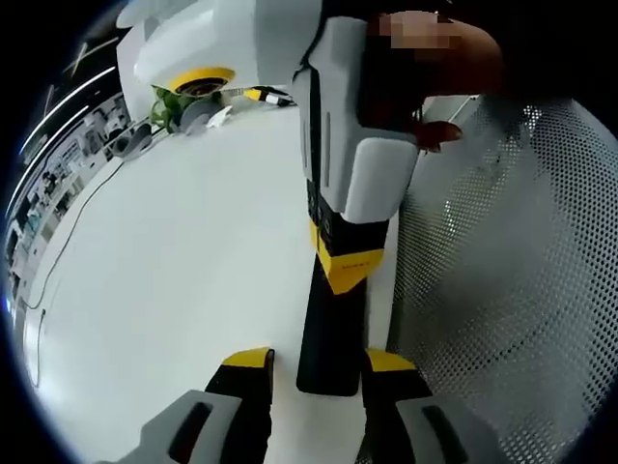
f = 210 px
Input: From the viewpoint of this shot, is the black remote located at 328,329 under 5 cm away? (yes/no)
Output: no
Input: In this photo, does the surface at 416,299 lie less than 20 cm from the point the shot was taken from? (yes/no)
Output: yes
Input: Depth to the white table located at 164,290, please. (Unit: cm) Leave out the unit.
Output: 14.8
Input: Quick one: the surface at 158,245 or the surface at 275,417, which is farther out from the camera?
Output: surface at 158,245
Input: Determine the distance from the black remote located at 328,329 to the white table located at 164,290. (Unit: cm) Leave out the unit.
Output: 15.4
Input: Need to know if the surface at 271,207 is further from the camera than the surface at 161,336. (yes/no)
Output: yes
